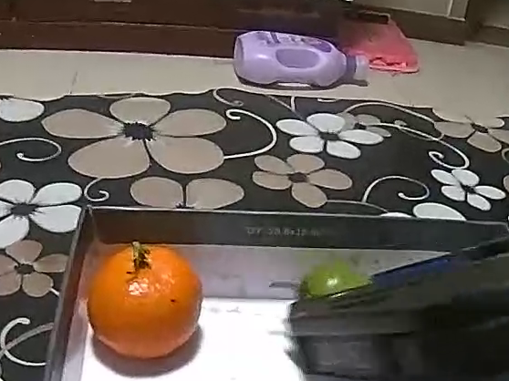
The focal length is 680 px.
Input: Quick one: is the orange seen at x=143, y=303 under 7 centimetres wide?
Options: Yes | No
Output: Yes
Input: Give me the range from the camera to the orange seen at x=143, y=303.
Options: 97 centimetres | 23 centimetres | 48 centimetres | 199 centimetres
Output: 23 centimetres
